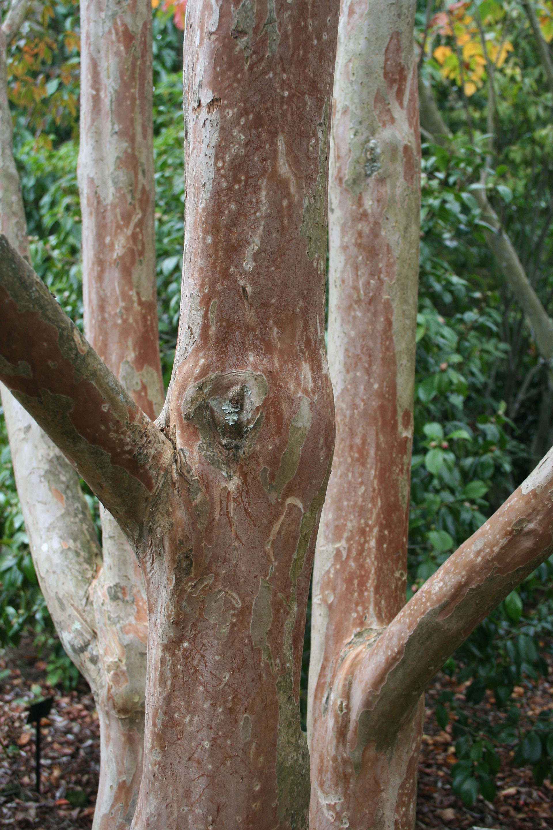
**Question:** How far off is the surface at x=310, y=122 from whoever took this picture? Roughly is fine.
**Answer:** The depth is 86 cm.

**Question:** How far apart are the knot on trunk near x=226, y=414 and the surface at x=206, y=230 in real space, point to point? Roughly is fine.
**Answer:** Looks like 16 cm.

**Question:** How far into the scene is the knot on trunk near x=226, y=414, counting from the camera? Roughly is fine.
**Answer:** About 85 cm from the camera.

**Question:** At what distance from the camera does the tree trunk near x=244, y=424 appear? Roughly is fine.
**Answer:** Somewhere near 85 cm.

